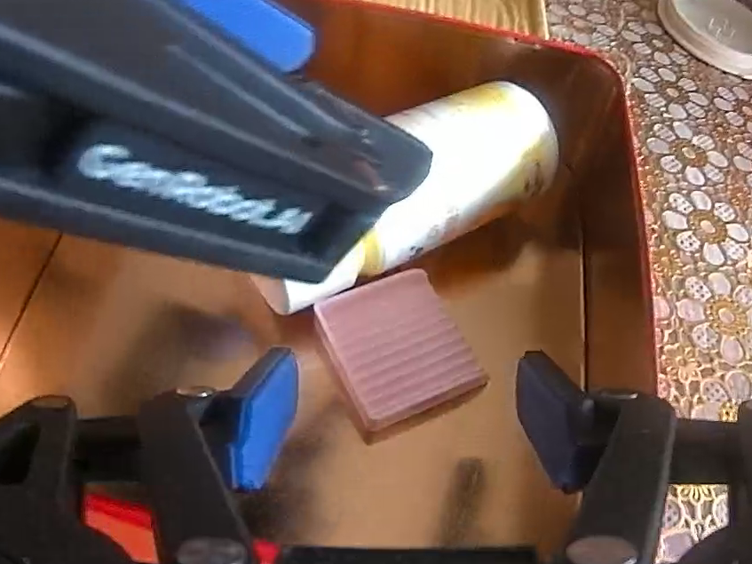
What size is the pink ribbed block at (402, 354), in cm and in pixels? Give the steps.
Actual span ~ 4.3 cm
Opposite edges: (371, 282), (426, 409)
Apparent span = sqrt((426 - 371)**2 + (409 - 282)**2) = 138 px
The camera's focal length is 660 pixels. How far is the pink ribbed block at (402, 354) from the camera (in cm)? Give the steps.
Depth = focal length * actual span / apparent span = 660 * 4.3 / 138 = 20.6 cm
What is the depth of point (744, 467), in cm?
6.9
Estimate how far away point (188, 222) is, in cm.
7.8
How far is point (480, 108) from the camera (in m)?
0.214
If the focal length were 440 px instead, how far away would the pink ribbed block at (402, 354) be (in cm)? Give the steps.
Depth = focal length * actual span / apparent span = 440 * 4.3 / 138 = 13.7 cm
